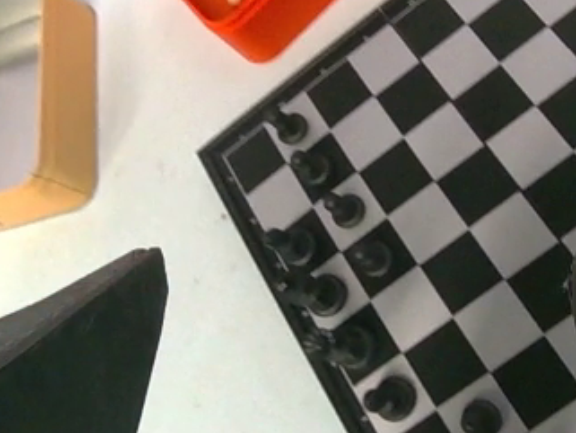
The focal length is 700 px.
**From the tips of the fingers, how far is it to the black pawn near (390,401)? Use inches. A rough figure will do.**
10 inches

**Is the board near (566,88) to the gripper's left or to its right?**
right

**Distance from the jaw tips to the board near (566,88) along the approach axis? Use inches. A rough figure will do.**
8 inches

